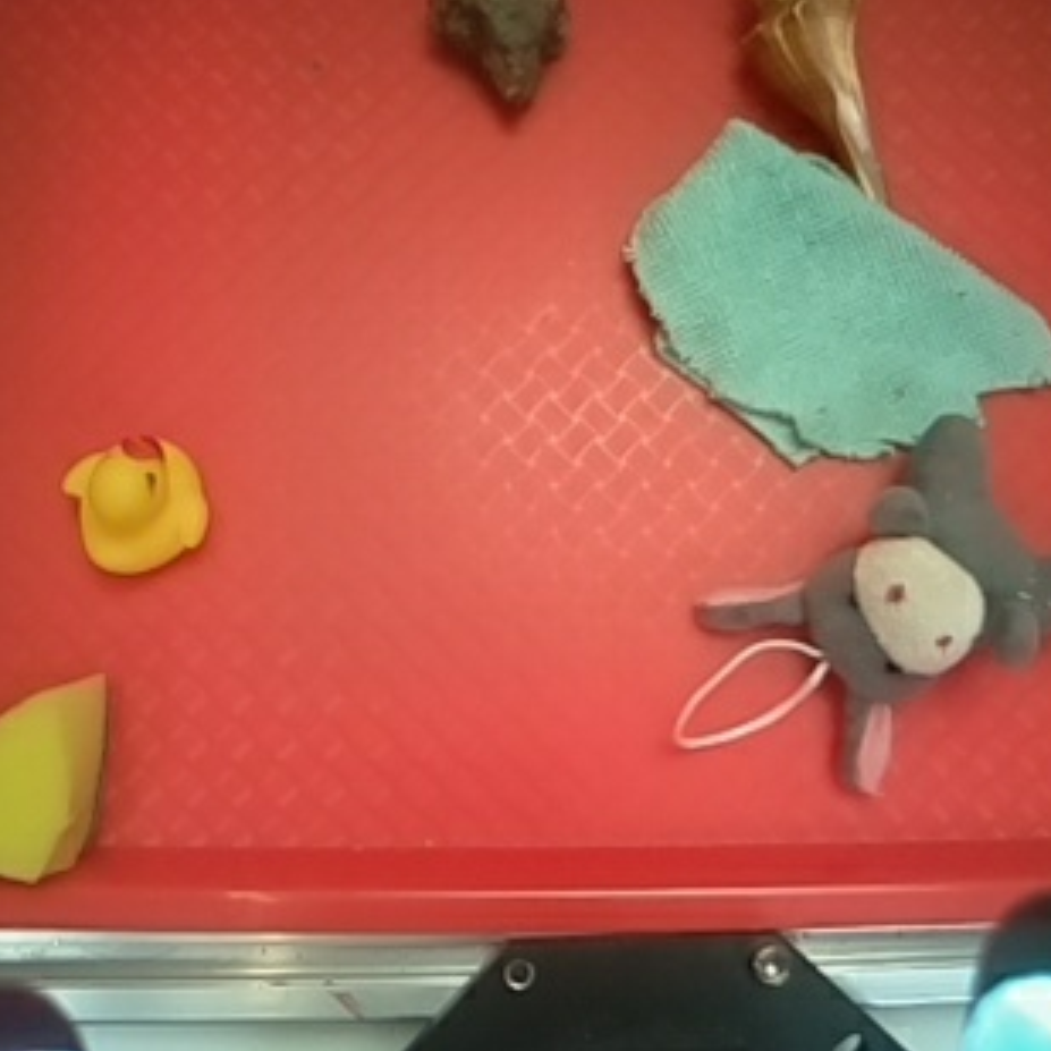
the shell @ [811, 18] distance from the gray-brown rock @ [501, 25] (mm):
78
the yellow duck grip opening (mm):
33
